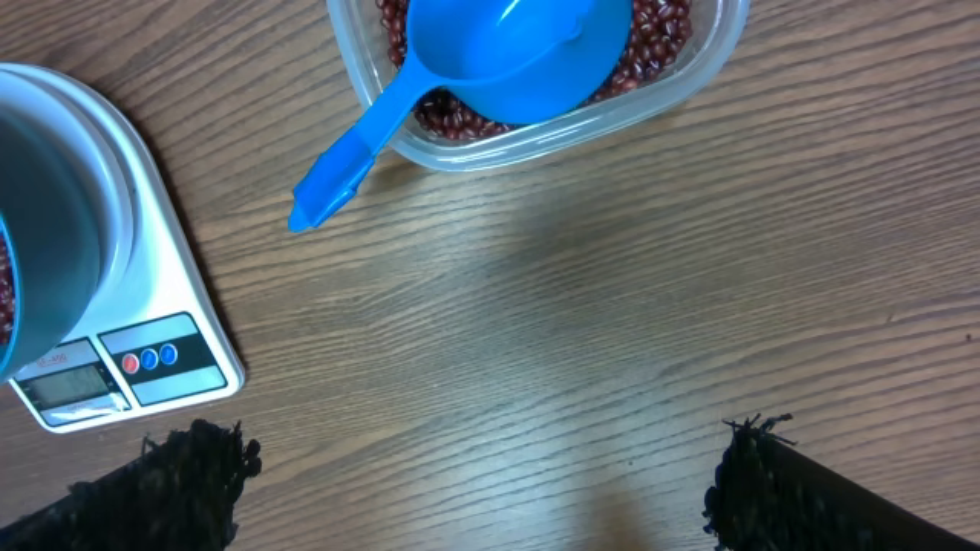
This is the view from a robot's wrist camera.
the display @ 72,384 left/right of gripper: left
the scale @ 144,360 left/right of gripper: left
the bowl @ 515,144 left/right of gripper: right
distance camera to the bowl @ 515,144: 208 mm
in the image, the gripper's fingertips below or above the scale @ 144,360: below
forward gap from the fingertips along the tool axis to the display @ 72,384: 188 mm
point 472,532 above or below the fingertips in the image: below
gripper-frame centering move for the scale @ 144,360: left by 216 mm, then down by 108 mm
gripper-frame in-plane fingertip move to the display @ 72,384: left by 271 mm, then down by 128 mm
